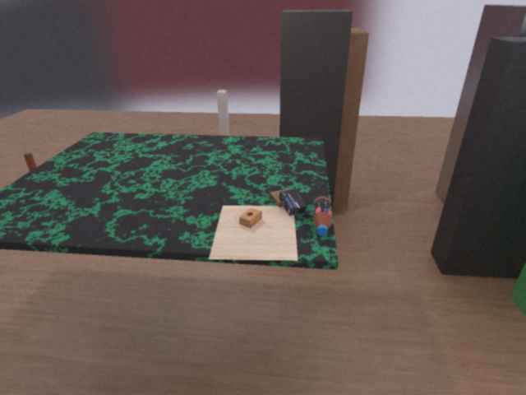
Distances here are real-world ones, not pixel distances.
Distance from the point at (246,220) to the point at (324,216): 25 cm
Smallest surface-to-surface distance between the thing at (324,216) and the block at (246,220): 17 cm
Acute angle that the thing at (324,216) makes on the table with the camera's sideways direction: 81°
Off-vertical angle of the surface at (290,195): 75°
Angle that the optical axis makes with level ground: 30°
